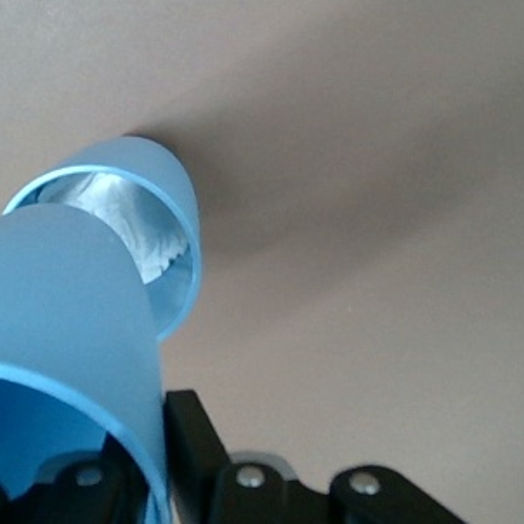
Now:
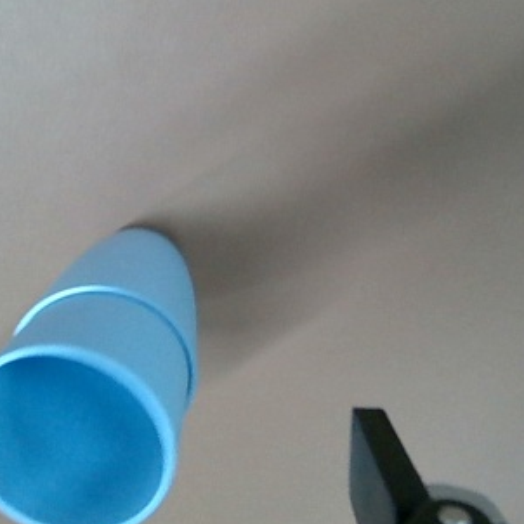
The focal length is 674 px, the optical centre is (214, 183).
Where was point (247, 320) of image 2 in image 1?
[251, 233]
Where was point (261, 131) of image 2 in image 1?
[272, 20]
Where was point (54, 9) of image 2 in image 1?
out of view
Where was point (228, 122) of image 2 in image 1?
[236, 9]
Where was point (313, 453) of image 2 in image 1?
[319, 383]
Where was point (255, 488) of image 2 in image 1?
[256, 420]
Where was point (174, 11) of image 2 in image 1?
out of view
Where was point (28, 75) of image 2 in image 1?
out of view
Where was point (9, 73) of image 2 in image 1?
out of view
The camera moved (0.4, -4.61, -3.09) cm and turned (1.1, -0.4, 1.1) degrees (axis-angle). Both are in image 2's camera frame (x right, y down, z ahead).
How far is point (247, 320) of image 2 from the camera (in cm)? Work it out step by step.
Same point in image 1: (251, 233)
Lens distortion: small
Without the rotation = (251, 233) rotated by (-1.1, 0.4, -1.1) degrees = (257, 245)
Shift in y = 245 − 320 = -75 px
Pixels from centre = 245 − 183 = 62 px
Depth = (focal length × move down − pixels from centre × move ahead) / shift = (674 × (-4.61) − 62 × (-3.09)) / (-75) = (-3107.14 − (-191.58)) / (-75) = -2915.56 / (-75) = 38.9 cm
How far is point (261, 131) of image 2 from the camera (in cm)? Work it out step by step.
Same point in image 1: (272, 20)
Lens distortion: small
Without the rotation = (272, 20) rotated by (-1.1, 0.4, -1.1) degrees = (273, 32)
Shift in y = 32 − 131 = -99 px
Pixels from centre = 32 − 183 = -151 px
Depth = (focal length × move down − pixels from centre × move ahead) / shift = (674 × (-4.61) − (-151) × (-3.09)) / (-99) = (-3107.14 − 466.59) / (-99) = -3573.73 / (-99) = 36.1 cm
